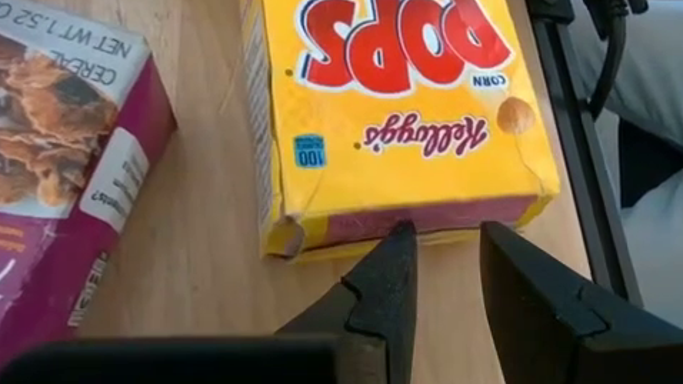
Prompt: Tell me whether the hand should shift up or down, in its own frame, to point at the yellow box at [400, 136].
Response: up

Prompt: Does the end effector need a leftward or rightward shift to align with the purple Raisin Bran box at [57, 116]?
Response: left

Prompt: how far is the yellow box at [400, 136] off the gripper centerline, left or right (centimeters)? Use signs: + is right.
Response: -1.1

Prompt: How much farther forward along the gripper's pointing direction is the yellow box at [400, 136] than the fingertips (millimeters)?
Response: 7

